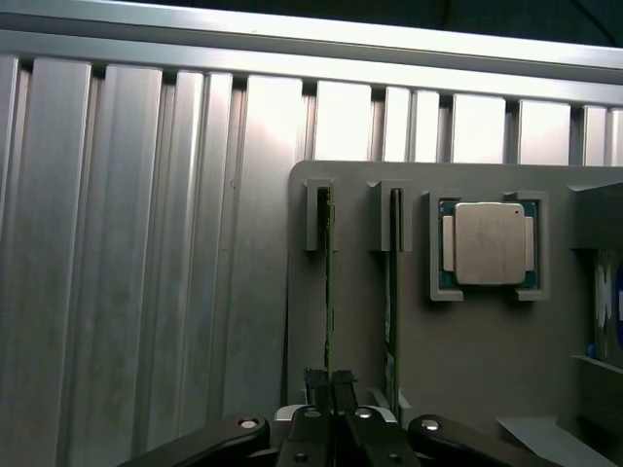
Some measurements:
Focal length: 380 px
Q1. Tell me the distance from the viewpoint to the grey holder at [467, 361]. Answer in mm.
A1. ~205 millimeters

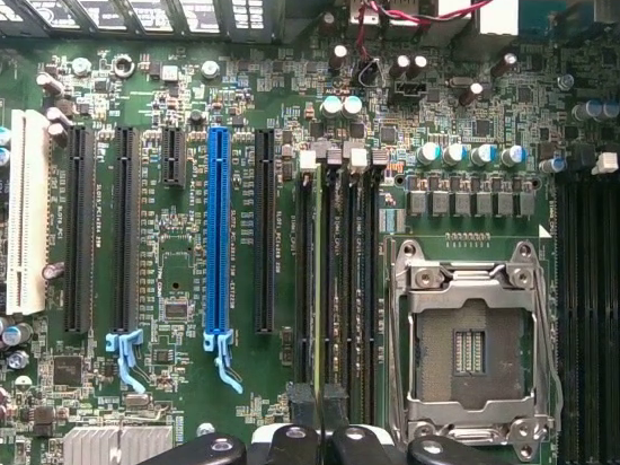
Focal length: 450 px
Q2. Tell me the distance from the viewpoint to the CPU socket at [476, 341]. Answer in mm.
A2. ~209 millimeters

